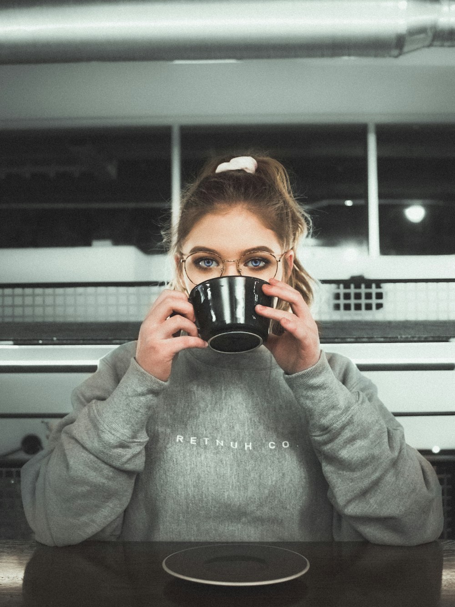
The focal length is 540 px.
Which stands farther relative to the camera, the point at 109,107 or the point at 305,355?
the point at 109,107

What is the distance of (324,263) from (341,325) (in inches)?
10.5

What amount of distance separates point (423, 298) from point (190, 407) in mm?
1366

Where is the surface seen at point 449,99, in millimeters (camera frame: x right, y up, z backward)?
(938, 862, -2279)

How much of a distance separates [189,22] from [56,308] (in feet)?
4.38

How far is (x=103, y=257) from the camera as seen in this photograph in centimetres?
230

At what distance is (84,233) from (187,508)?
1546 mm

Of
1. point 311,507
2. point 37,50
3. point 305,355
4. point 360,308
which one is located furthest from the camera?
point 360,308

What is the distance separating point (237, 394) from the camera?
1.10 metres

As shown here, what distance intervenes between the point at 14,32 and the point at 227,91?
119cm

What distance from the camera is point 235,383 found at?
111 cm

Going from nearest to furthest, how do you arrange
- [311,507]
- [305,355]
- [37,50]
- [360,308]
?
[305,355], [311,507], [37,50], [360,308]

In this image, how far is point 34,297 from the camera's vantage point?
225cm

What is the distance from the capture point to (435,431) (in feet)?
7.23

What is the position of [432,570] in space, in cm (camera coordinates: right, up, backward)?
(24, -32, -64)

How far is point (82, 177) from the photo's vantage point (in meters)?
2.35

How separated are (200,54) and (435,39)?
1.96 feet

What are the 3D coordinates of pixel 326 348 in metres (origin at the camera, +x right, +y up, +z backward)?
(0.39, -0.18, -2.12)

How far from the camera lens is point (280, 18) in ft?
4.17

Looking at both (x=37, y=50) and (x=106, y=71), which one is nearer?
(x=37, y=50)

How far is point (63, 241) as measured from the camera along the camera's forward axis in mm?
2287

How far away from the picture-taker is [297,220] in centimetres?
130

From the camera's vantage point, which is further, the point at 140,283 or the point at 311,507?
the point at 140,283
